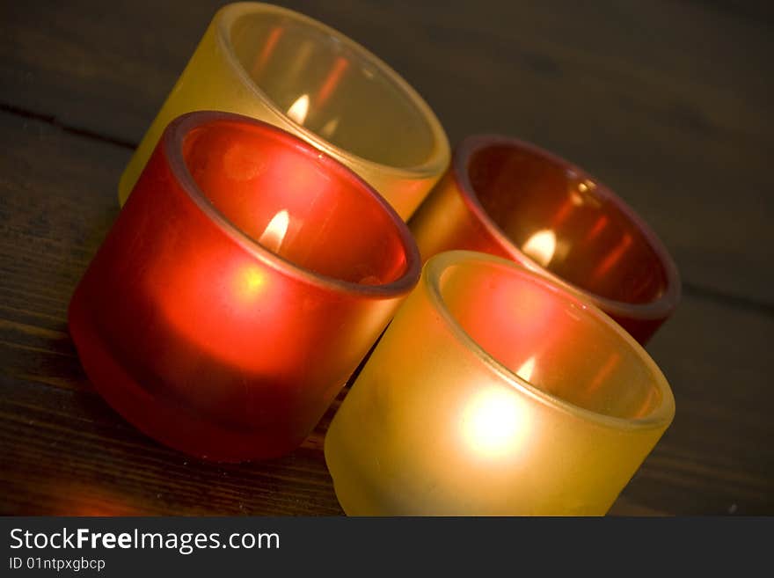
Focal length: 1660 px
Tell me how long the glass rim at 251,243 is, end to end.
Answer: 6.8 centimeters.
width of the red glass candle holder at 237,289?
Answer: 6.5 centimeters.
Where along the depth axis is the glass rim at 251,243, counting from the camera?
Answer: 37.0 centimeters.
